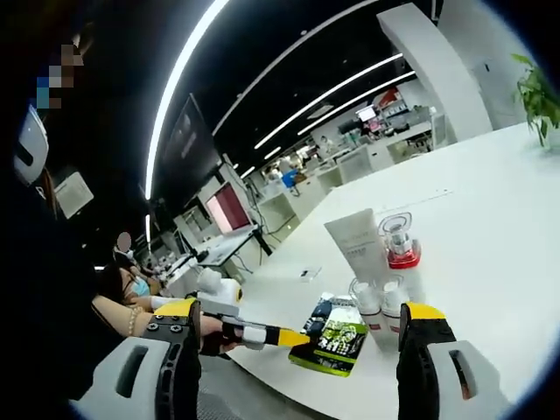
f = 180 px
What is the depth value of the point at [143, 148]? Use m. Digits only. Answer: 2.21
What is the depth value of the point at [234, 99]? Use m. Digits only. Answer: 2.96
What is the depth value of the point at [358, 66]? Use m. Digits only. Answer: 3.21
